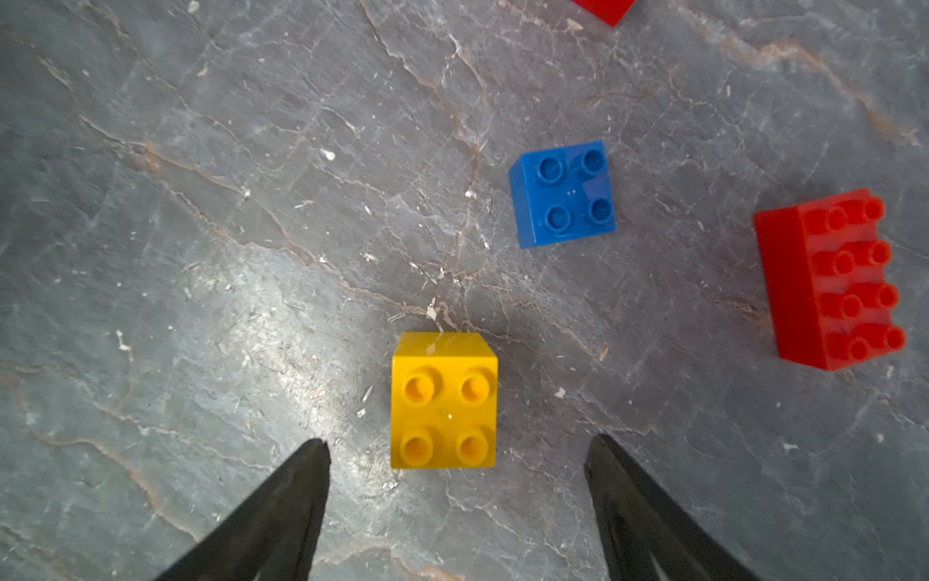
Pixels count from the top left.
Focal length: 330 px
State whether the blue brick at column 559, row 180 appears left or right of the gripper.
right
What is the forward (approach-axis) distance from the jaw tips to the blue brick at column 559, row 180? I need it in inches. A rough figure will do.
2 in
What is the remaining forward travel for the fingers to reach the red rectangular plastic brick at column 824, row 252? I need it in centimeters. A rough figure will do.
6 cm
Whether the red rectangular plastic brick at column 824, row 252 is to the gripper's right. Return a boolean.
true
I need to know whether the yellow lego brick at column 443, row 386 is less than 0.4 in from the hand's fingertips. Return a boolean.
false
